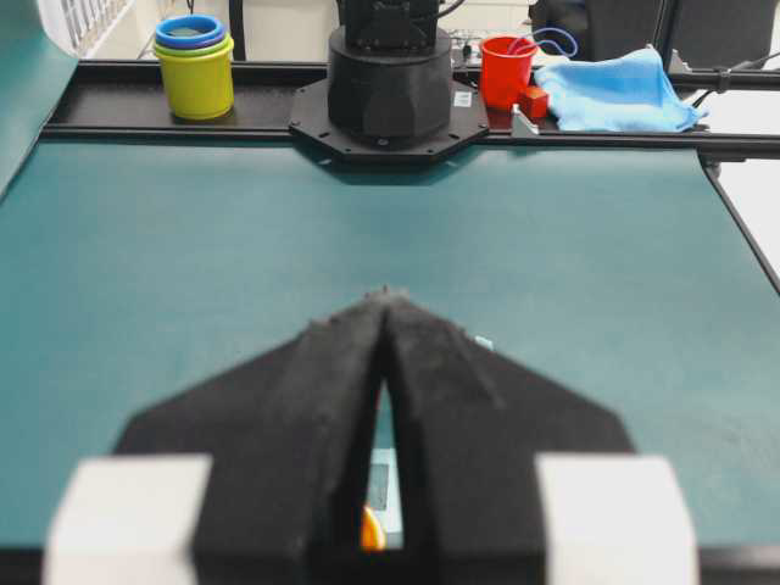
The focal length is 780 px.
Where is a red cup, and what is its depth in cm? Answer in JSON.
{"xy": [505, 70], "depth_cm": 78.7}
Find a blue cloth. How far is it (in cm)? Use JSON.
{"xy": [616, 92], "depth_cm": 83.7}
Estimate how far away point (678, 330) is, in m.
0.553
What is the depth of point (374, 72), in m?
0.679
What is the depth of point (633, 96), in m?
0.833
